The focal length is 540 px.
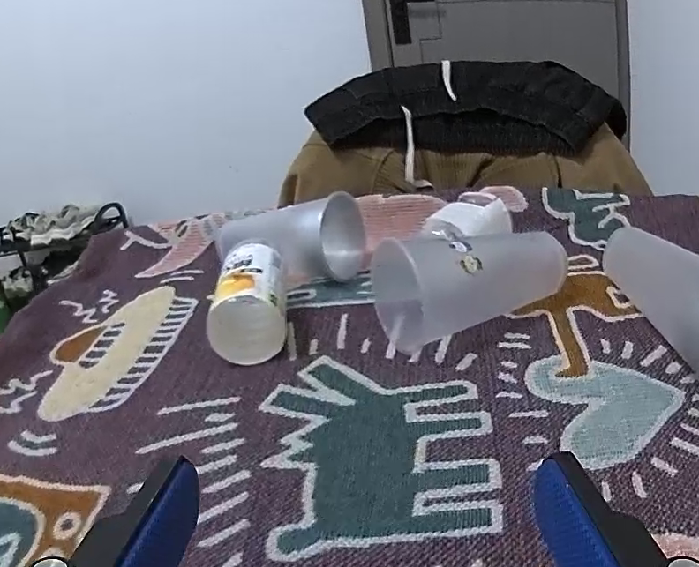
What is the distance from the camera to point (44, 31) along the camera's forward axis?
1.687m

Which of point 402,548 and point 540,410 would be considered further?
point 540,410

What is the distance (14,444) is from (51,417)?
41mm

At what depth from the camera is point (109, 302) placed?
571mm

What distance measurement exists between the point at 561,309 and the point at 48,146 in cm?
211.0

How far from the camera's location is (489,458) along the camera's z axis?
300mm

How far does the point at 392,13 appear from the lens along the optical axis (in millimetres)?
1606

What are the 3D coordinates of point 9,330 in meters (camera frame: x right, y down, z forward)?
(-0.348, 0.042, 0.477)

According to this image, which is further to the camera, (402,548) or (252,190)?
(252,190)

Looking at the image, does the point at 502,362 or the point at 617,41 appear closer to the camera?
the point at 502,362

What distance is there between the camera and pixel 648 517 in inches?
9.30

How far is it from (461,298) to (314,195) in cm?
49.5

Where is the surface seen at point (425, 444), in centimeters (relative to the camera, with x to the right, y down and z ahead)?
(4.6, 9.8, 31.9)

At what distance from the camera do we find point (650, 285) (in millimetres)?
372

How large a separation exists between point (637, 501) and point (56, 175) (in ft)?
7.395

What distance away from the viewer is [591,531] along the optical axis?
0.262 ft

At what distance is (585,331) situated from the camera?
0.397 m

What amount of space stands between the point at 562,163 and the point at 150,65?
1577 millimetres

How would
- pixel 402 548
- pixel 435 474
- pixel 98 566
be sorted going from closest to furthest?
pixel 98 566 < pixel 402 548 < pixel 435 474

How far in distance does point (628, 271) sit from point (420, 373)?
19.3 cm

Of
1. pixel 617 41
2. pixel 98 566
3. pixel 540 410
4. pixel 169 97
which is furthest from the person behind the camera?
pixel 169 97

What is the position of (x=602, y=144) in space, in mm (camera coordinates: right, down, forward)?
(344, -196, 674)

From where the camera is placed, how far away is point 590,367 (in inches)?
14.13
